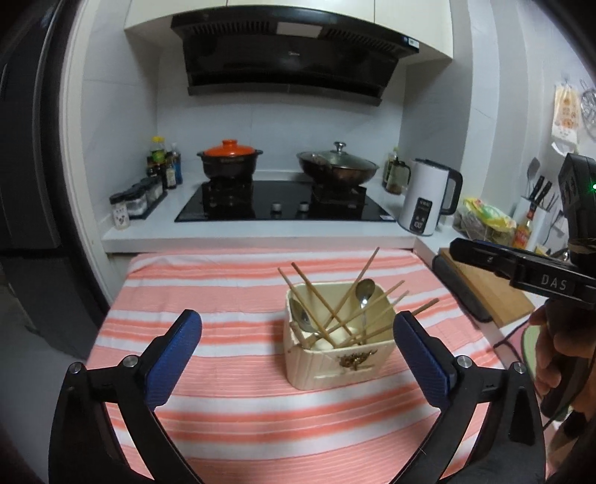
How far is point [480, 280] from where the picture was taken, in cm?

About 46.2cm.

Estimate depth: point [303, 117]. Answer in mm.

About 985mm.

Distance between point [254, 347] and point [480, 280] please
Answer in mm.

About 579mm.

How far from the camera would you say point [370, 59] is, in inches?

About 27.2in.

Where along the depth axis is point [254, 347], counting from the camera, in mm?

About 384mm.

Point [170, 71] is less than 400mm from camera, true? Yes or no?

No.

